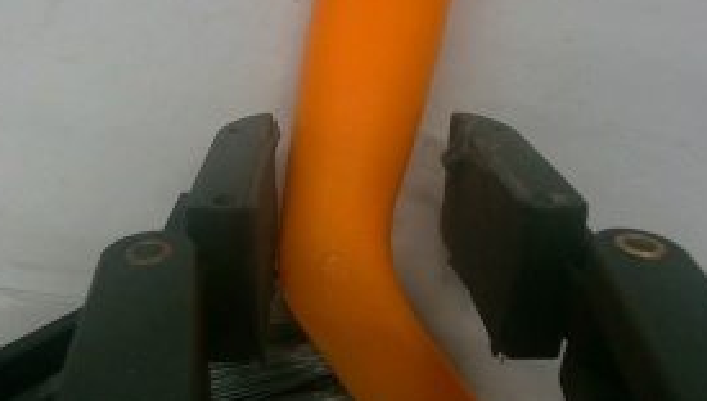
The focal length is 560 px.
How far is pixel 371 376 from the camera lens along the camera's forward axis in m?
0.08

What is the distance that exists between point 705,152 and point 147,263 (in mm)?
108

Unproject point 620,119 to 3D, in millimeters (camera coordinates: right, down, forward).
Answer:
(54, -16, 115)

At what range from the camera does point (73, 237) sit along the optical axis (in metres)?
0.11

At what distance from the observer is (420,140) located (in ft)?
0.37

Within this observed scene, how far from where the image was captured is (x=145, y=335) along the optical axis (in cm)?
5.6

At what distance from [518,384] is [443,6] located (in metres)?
0.07

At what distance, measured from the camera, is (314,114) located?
3.89 inches

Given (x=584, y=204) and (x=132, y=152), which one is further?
(x=132, y=152)

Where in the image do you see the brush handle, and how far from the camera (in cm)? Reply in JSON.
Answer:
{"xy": [361, 152], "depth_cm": 9.7}

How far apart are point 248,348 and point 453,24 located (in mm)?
78

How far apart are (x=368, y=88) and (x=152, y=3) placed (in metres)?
0.05

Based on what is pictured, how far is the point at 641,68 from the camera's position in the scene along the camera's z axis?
0.381ft

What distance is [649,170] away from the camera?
4.48 inches

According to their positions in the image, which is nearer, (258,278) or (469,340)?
(258,278)

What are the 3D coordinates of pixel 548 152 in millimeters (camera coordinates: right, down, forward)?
(39, -10, 113)

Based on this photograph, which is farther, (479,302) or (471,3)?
(471,3)

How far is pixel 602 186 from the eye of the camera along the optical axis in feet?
0.37
